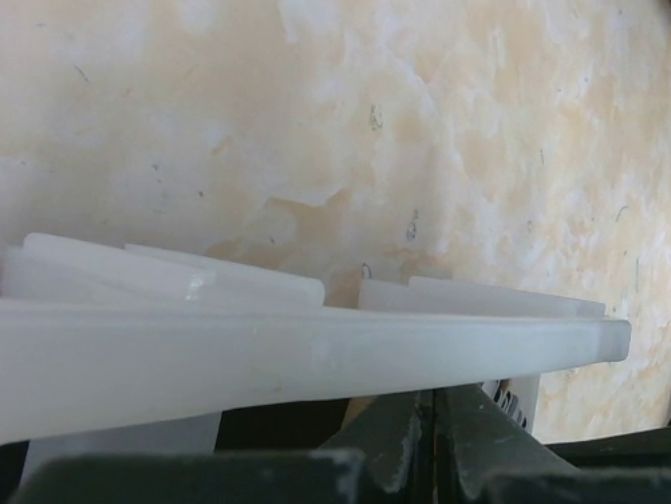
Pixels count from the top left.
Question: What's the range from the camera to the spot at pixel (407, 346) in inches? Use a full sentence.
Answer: The distance from the camera to the spot at pixel (407, 346) comes out to 3.4 inches.

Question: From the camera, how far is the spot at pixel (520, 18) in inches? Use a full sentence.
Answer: From where the picture was taken, the spot at pixel (520, 18) is about 8.8 inches away.

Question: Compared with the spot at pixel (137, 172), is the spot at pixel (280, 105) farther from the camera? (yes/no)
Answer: Yes.

